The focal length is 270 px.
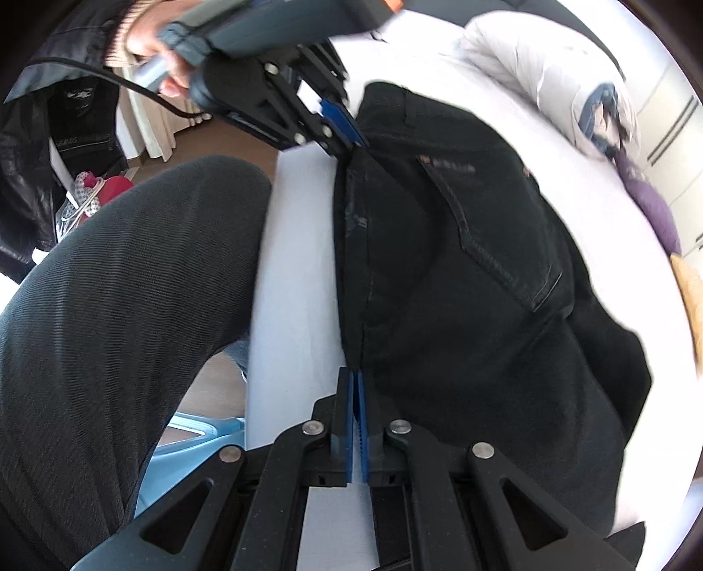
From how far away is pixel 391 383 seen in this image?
0.139 meters

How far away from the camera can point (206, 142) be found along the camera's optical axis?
914 mm

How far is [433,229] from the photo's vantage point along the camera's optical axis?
0.179 meters

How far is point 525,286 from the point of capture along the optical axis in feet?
0.566

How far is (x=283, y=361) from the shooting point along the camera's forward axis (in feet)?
0.449

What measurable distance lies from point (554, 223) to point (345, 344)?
249 millimetres

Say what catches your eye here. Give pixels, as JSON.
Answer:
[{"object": "light blue stool", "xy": [202, 437]}]

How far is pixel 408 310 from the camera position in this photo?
0.152 meters

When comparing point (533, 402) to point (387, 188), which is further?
point (387, 188)

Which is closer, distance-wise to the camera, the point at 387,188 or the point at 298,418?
the point at 298,418

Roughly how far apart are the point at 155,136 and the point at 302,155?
110.1cm

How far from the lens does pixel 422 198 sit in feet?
0.624

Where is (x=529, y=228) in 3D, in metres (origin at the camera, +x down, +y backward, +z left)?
(-0.068, -0.194, -0.158)

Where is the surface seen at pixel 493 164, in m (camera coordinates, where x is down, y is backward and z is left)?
(-0.142, -0.217, -0.144)

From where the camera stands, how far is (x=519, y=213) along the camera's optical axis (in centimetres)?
19.7

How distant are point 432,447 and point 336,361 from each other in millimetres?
79

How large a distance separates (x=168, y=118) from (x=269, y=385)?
51.03 inches

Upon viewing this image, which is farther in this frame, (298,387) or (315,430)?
(298,387)
